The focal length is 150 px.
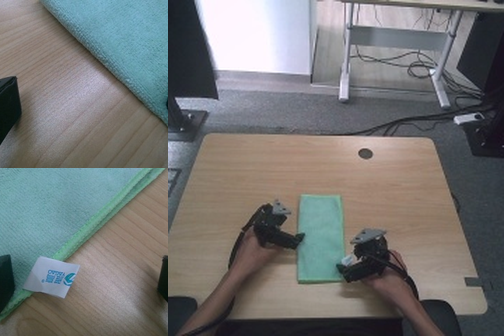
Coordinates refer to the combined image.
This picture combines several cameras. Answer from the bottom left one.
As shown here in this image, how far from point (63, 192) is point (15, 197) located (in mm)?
39

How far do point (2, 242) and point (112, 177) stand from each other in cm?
10.4

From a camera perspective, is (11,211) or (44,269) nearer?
(44,269)

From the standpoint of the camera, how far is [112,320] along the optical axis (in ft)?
0.302

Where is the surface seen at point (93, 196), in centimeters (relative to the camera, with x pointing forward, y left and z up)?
(12.3, -0.7, 4.4)

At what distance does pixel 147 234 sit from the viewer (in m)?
0.115

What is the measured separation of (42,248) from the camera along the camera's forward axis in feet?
0.346

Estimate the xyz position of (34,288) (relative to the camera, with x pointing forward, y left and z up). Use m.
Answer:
(0.094, 0.031, -0.023)

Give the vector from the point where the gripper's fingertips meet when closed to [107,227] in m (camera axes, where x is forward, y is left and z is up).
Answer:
(0.003, -0.018, 0.025)

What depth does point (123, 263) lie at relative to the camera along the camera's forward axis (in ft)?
0.347

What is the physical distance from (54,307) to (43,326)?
0.040ft

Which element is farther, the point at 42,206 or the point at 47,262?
the point at 42,206

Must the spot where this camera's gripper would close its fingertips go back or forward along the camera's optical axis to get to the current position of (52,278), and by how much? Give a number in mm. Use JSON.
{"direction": "back", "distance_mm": 19}

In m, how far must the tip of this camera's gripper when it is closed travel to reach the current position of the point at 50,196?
0.059

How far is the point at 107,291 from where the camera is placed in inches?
3.86

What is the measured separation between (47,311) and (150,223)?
9.7 cm

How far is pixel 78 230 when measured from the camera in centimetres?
11.2

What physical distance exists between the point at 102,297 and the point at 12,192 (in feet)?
0.360

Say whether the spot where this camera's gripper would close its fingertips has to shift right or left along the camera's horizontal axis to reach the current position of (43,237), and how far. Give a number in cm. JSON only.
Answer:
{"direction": "left", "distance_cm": 2.9}

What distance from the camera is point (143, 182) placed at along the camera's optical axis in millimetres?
131

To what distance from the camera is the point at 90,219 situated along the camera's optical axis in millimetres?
115

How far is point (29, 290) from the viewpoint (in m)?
0.094

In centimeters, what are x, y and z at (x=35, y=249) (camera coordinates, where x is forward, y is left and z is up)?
(10.5, 3.4, 0.2)

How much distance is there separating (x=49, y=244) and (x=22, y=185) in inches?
2.40
